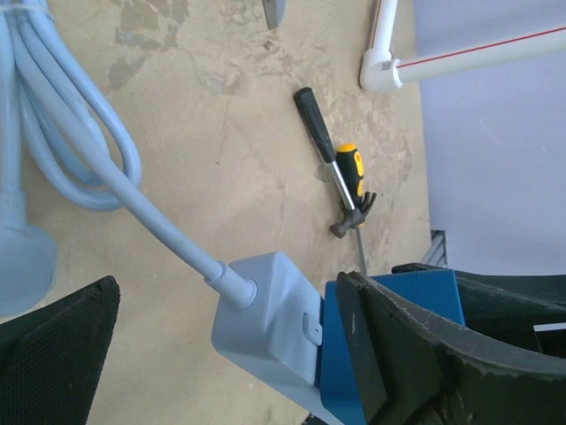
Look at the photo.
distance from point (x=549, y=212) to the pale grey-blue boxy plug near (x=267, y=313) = 0.703m.
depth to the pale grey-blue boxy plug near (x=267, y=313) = 0.140m.
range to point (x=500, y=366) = 0.063m.
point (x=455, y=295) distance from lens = 0.165m.
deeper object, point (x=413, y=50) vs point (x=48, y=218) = Point (x=413, y=50).
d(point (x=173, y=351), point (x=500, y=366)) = 0.247m.
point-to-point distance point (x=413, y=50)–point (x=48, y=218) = 0.623m.
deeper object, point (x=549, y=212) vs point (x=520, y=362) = Point (x=549, y=212).
